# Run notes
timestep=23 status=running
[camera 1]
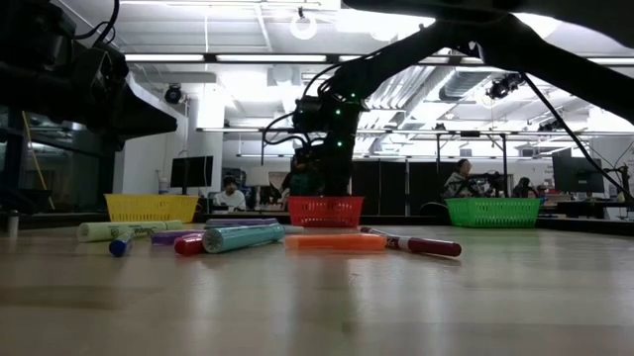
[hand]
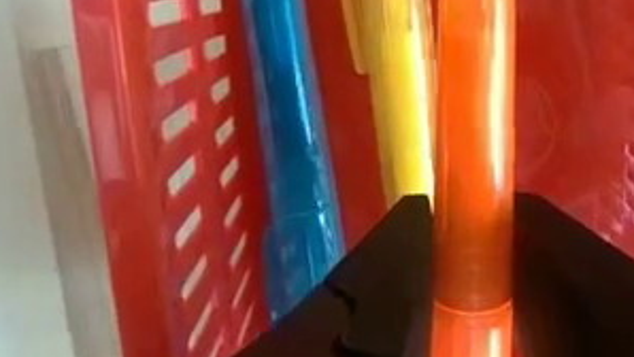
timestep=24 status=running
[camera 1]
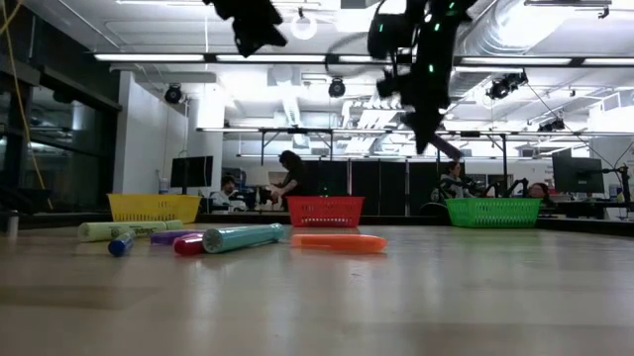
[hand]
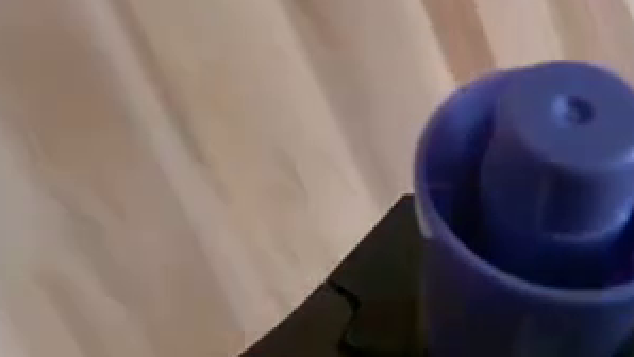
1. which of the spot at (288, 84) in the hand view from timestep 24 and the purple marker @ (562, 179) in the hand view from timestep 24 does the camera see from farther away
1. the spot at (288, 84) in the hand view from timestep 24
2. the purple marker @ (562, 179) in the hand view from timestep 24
1
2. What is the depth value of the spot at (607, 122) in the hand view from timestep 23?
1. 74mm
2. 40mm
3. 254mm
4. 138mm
4
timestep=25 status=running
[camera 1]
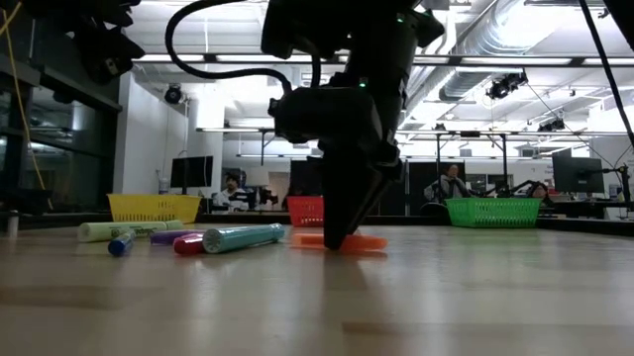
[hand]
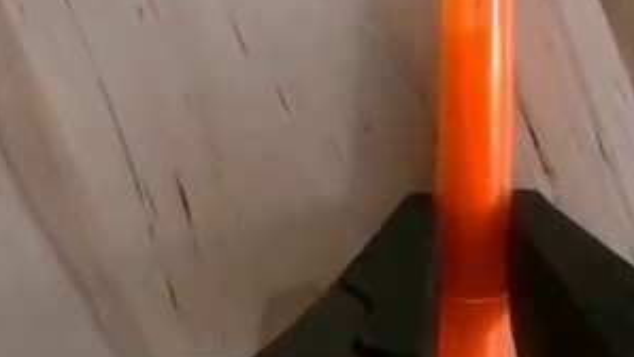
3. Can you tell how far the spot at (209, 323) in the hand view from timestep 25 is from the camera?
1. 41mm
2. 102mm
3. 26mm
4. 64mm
2
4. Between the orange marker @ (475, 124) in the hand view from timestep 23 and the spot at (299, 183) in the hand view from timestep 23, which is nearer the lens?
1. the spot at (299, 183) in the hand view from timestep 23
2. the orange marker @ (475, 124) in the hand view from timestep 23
2
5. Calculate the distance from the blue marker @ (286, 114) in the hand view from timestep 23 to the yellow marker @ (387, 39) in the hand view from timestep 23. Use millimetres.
22mm
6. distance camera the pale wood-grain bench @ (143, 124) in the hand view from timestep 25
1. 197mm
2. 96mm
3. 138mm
2
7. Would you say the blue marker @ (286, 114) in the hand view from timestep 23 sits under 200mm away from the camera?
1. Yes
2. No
1
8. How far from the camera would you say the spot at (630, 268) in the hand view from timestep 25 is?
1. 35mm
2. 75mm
2
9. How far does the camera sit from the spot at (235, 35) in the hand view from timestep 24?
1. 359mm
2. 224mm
2
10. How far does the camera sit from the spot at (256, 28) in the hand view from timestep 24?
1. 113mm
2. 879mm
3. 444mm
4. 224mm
4
